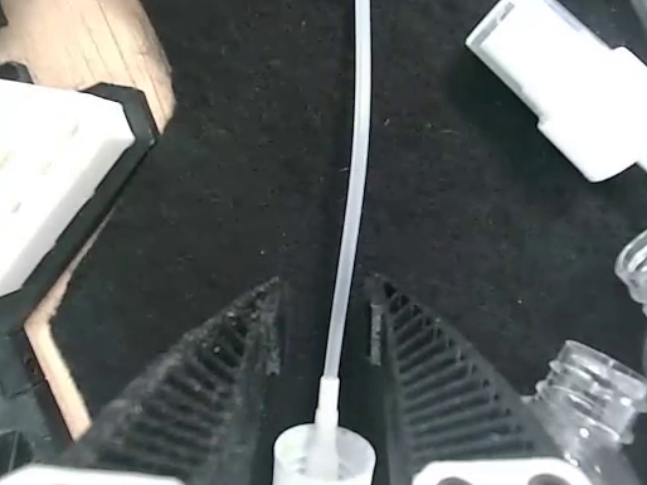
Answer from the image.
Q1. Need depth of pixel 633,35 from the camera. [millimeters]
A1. ~128 millimetres.

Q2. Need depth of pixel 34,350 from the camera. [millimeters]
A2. ~147 millimetres.

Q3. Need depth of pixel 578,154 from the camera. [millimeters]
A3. ~118 millimetres.

